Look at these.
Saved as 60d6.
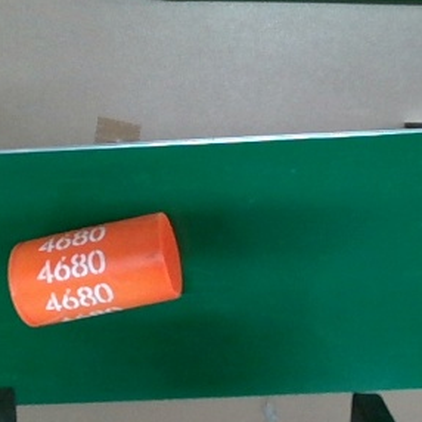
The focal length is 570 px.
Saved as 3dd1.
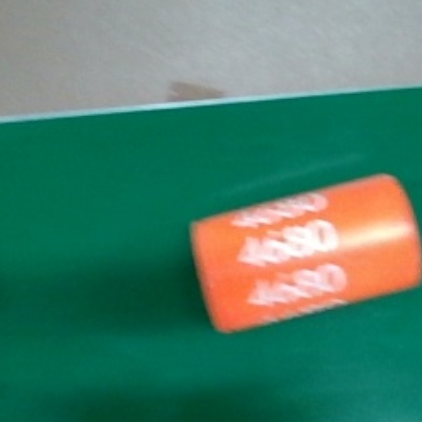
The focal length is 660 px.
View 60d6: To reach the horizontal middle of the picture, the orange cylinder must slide right.
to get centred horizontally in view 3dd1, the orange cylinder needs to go left.
